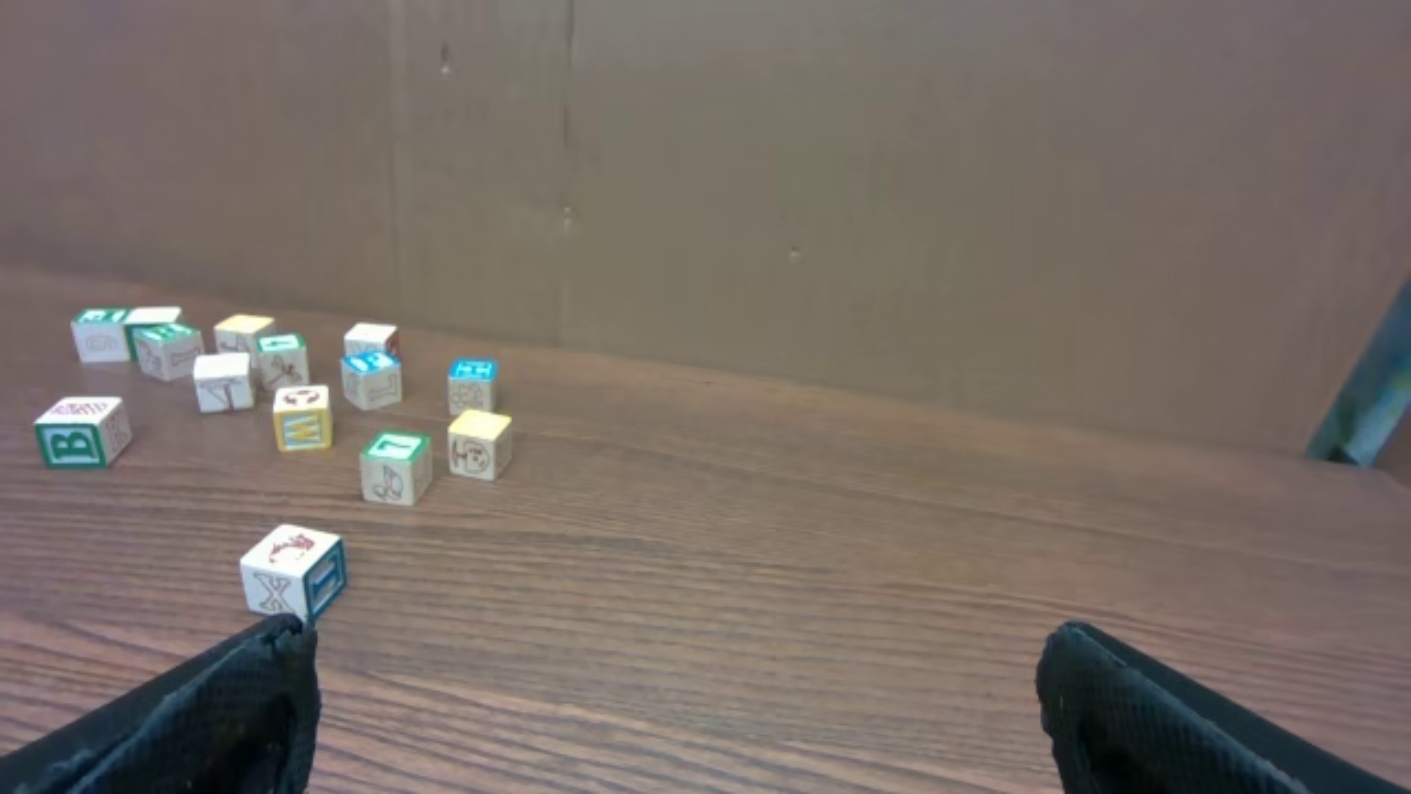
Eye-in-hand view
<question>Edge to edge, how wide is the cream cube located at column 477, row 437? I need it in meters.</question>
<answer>0.037 meters</answer>
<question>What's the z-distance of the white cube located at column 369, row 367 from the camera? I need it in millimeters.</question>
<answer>497 millimeters</answer>
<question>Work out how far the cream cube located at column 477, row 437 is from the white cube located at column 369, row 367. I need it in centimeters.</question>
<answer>12.3 centimeters</answer>
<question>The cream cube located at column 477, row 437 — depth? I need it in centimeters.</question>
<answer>43.5 centimeters</answer>
